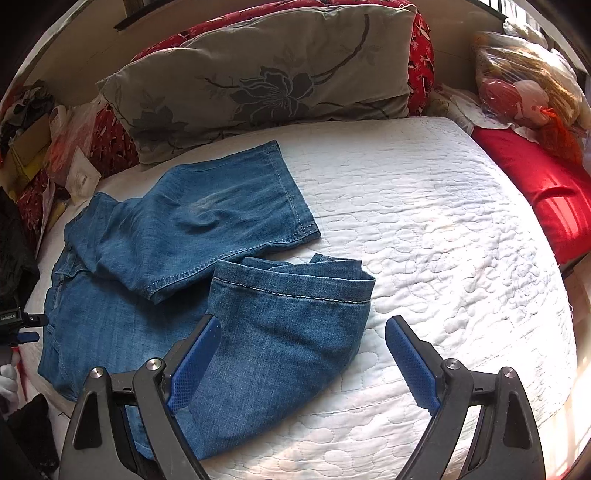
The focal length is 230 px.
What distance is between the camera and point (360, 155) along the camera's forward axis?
1.044 ft

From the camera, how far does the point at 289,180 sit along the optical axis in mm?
284

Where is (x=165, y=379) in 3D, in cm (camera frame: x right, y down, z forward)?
(-5.0, 4.6, 6.3)

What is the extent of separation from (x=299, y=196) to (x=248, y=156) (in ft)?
0.454

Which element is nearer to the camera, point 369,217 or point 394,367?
point 394,367

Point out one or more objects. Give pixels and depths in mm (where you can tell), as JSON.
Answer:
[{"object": "red cushion", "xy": [536, 177]}, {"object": "legs", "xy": [192, 222], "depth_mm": 248}, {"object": "grey flowered pillow", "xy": [266, 78], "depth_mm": 315}, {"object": "turned-up hem", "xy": [296, 288], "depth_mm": 160}, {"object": "quilt", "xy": [443, 229], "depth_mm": 226}]

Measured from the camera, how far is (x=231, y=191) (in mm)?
282

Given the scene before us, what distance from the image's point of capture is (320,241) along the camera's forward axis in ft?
0.778

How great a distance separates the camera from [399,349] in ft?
0.311

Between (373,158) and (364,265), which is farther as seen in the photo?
(373,158)

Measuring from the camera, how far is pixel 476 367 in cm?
14.5

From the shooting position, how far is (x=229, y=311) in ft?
0.541

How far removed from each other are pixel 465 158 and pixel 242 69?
1.392 feet

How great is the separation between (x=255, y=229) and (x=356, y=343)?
15.7 cm

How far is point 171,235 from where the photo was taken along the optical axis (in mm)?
228

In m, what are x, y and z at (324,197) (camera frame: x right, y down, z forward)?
(0.028, -0.068, 0.272)

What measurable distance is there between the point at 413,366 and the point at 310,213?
7.38 inches

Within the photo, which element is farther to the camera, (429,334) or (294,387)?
(429,334)
